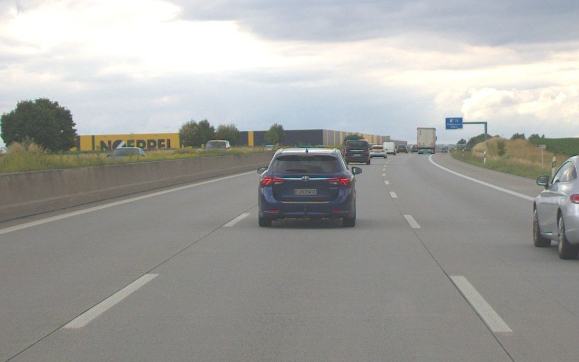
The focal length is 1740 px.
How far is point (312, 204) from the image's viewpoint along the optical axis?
96.9 feet

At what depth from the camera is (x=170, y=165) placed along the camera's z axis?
197ft

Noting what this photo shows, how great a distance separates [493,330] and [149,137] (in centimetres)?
4647

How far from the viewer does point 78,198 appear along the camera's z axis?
4081 centimetres

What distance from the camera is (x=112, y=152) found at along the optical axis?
49.2 metres

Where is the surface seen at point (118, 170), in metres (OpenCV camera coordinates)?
(-4.66, -0.30, 47.88)

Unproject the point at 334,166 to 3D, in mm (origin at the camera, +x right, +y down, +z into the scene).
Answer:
(754, -242, 29505)

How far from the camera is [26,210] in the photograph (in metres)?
34.6

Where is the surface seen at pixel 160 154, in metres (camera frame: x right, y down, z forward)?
(-4.48, -0.91, 60.94)

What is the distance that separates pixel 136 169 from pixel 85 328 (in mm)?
36951

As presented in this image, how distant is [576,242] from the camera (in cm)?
2357

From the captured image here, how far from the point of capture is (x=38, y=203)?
118 ft

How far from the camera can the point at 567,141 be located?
74.3 m

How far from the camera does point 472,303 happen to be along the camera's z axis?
16789mm
